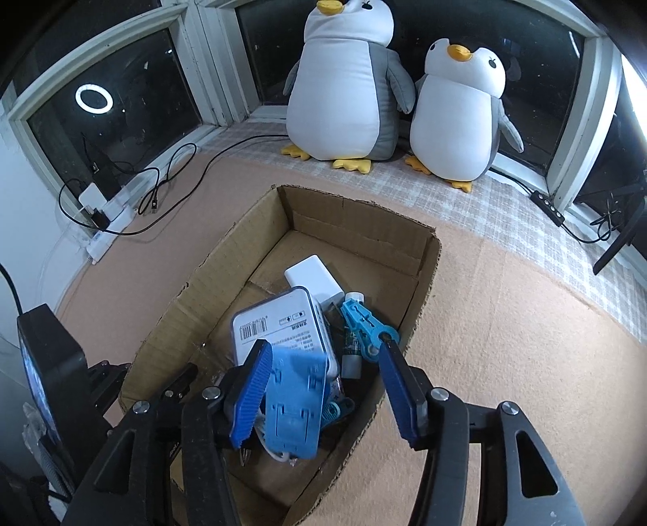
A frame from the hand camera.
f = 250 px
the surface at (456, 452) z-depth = 47 mm
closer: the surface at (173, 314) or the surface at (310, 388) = the surface at (310, 388)
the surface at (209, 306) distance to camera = 216 mm
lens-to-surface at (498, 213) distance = 272 mm
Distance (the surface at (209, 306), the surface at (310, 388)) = 133 mm
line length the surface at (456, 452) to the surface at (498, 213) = 333 mm
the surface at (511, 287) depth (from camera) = 215 mm
